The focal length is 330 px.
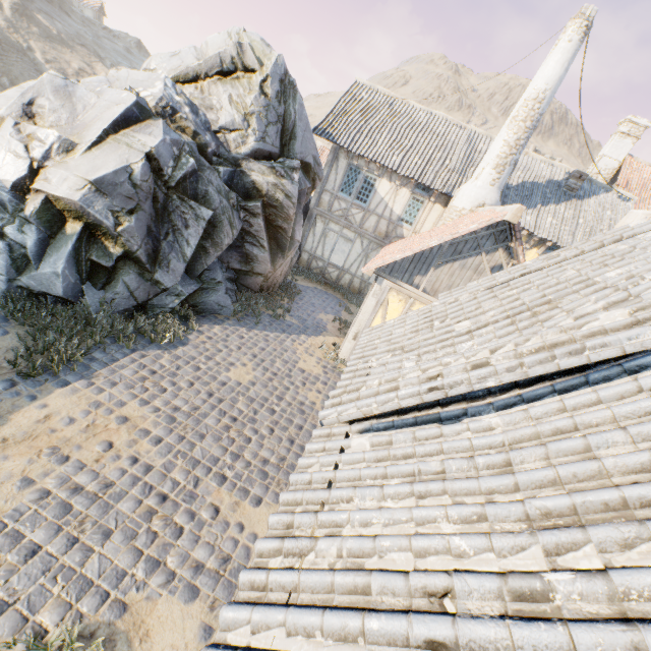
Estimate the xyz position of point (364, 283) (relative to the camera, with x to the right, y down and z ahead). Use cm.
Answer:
(190, -205, 1583)

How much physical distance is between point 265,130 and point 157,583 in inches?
430

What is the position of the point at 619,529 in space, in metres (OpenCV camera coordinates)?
(1.24, 0.86, 1.37)

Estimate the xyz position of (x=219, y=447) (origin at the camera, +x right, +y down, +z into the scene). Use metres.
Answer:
(-1.95, 2.23, 5.97)

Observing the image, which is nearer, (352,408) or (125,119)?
(352,408)

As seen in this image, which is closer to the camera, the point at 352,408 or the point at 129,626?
the point at 352,408

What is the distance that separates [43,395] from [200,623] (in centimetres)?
434

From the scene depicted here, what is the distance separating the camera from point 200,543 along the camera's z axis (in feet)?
14.9

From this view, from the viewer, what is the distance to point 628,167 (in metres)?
21.1

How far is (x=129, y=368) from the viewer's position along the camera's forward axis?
669cm

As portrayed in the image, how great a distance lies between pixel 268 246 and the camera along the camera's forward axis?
432 inches

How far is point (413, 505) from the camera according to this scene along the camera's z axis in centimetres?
196

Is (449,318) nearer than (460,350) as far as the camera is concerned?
No

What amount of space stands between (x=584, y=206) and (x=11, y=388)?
62.2 feet

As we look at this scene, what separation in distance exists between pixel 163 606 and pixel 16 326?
5965 mm

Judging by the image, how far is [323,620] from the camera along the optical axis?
1.46 m

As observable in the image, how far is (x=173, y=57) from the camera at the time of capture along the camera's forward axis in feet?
34.1

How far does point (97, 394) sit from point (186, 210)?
499 centimetres

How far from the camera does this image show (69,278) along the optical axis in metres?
7.20

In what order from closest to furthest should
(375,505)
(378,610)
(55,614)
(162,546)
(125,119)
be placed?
1. (378,610)
2. (375,505)
3. (55,614)
4. (162,546)
5. (125,119)

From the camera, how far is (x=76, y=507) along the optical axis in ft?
14.2

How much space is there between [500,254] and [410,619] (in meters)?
8.37

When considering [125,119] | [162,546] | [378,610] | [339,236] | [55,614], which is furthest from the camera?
[339,236]
